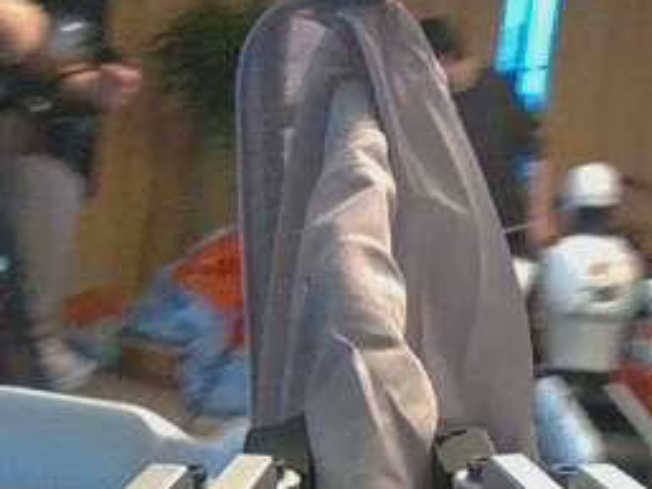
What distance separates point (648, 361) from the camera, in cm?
Roughly 293.0 centimetres.
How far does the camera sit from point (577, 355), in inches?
Estimated at 111.2 inches.
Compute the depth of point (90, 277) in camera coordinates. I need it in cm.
I'd say 462.1 centimetres.
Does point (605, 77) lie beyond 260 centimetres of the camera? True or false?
true
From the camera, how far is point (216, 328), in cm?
The depth is 403.8 centimetres.
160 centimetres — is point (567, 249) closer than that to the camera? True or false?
false
